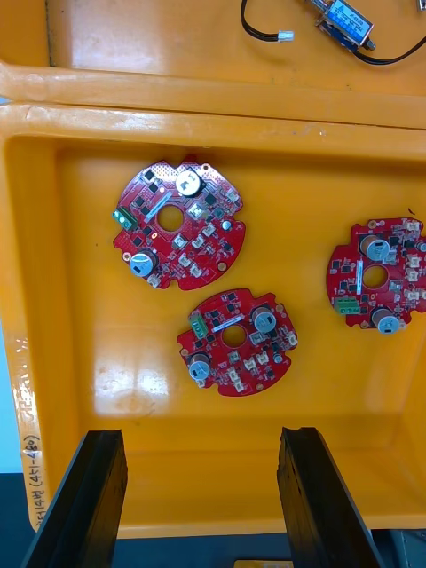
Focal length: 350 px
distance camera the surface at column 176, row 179 about 23.5 centimetres
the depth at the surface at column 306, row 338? about 29.3 centimetres
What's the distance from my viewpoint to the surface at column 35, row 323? about 21.1 centimetres
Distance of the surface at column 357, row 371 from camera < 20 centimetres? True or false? false
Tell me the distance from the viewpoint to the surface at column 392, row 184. about 25.5 centimetres
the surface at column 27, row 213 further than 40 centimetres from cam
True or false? false
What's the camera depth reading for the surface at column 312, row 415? about 32.2 centimetres
